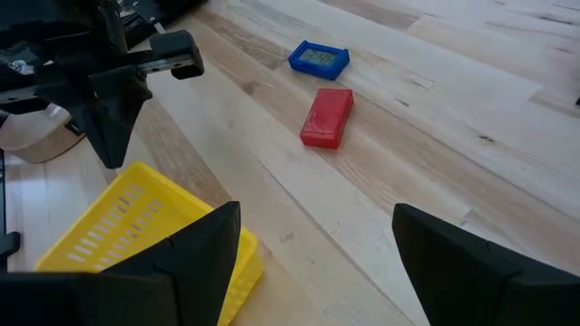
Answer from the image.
(1) To pick up the red charger block, how wide is it across, in mm? Roughly is fine. Tell me briefly.
Solution: Width-wise, the red charger block comes in at 36 millimetres.
